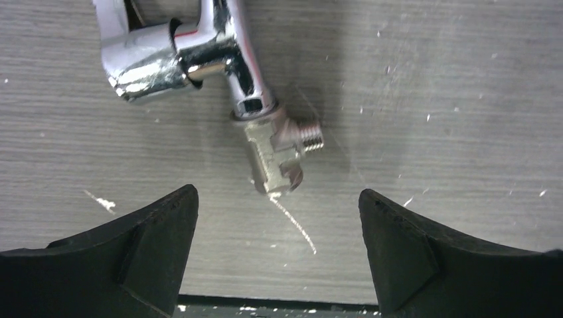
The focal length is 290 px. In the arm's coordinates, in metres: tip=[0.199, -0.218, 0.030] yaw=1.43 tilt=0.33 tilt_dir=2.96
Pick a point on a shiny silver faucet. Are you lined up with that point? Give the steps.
Shiny silver faucet: pixel (160, 57)
Spot straight below the gripper: (276, 174)
Offset right in the image: about -0.041 m
Offset up in the image: about 0.071 m
Image right, in the arm's axes = (cos(yaw), sin(yaw)) = (cos(1.43), sin(1.43)) = (0.140, 0.990)
Image up, in the arm's axes = (-sin(yaw), cos(yaw)) = (-0.990, 0.140)
Move = offset right * image right + offset up * image up = -0.041 * (0.140, 0.990) + 0.071 * (-0.990, 0.140) = (-0.076, -0.031) m
New position = tip + move = (0.199, -0.218) + (-0.076, -0.031) = (0.123, -0.249) m
Distance to move = sqrt((-0.076)^2 + (-0.031)^2) = 0.082 m
Lined up (within 0.02 m)? 0.082 >= 0.02, so no
